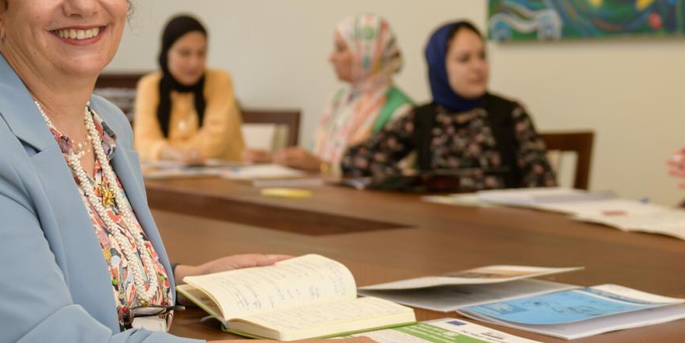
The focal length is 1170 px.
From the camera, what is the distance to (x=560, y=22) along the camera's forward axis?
454 centimetres

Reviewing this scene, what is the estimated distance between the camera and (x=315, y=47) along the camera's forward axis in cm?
582

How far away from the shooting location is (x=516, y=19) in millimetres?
4691

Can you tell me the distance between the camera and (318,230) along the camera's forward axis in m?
2.73

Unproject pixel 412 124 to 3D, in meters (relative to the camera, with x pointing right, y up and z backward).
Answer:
(0.24, 0.16, -4.08)

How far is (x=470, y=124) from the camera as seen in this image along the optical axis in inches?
155

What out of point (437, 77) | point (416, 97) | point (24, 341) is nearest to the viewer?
point (24, 341)

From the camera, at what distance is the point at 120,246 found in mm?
1453

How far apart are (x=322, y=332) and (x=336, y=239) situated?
35.2 inches

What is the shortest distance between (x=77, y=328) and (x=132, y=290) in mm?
270

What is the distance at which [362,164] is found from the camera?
4059 millimetres

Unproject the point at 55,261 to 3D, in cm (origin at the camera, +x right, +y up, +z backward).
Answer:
(-31, -10, -126)

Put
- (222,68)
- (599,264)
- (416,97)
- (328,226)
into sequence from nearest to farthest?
(599,264) < (328,226) < (416,97) < (222,68)

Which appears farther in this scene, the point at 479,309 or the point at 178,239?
the point at 178,239

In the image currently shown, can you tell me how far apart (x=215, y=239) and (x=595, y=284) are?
82 cm

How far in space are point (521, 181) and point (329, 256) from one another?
183 cm

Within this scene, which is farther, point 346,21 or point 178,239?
point 346,21

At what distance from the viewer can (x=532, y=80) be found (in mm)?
4725

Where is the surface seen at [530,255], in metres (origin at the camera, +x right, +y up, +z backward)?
(0.34, -0.15, -2.15)

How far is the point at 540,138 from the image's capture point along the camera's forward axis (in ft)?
12.6

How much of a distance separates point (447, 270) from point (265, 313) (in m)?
0.53

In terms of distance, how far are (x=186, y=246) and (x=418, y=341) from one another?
90cm

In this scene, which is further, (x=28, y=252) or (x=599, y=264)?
(x=599, y=264)
